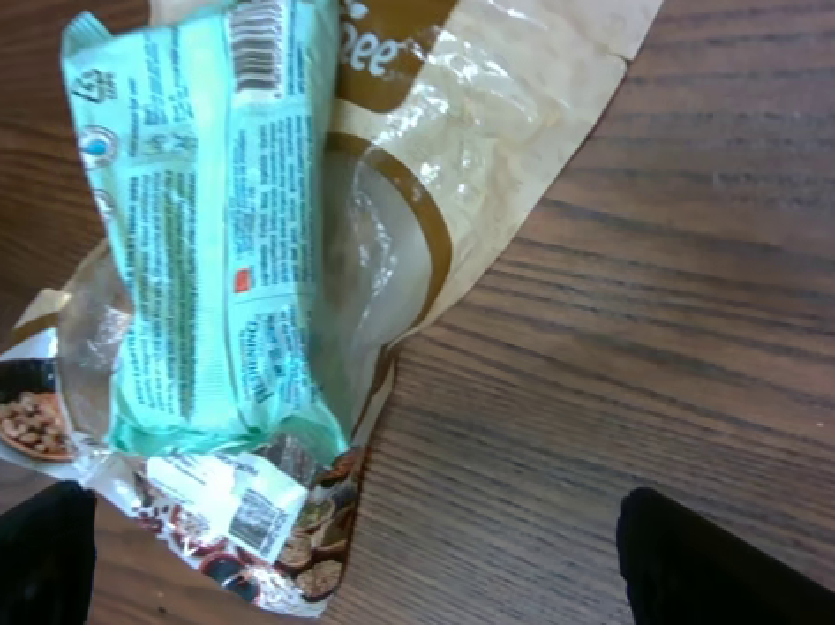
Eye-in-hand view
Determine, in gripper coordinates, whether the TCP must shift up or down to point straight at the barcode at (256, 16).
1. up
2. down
1.
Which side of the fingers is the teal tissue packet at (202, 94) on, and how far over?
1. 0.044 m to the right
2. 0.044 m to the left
2.
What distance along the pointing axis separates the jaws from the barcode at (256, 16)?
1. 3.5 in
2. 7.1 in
1.
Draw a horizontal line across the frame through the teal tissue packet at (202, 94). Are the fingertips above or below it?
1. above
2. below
2.
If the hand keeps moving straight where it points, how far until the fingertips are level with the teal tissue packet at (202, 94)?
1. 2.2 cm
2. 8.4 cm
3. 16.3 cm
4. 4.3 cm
2.
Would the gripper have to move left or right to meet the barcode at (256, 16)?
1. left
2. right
1.
